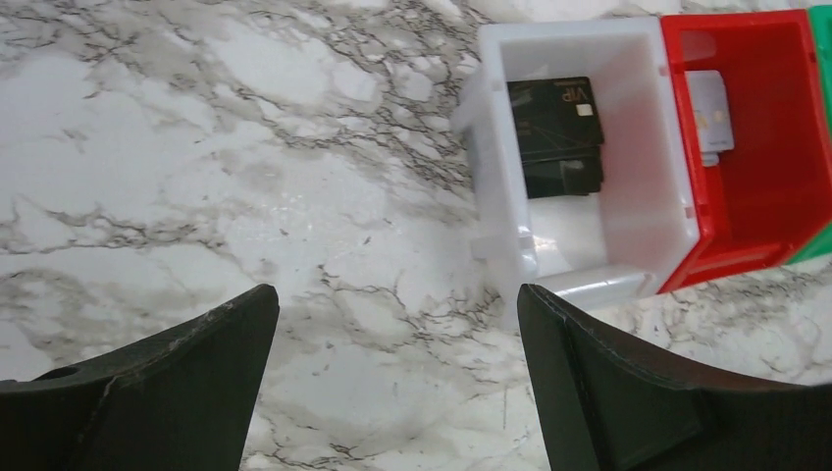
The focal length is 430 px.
1. If I wanted my jaws lined up with the white bin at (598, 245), how far would I slide sideways (millimetres)? Answer in a sentence.
The left/right displacement of the white bin relative to the tool tip is 147 mm to the right.
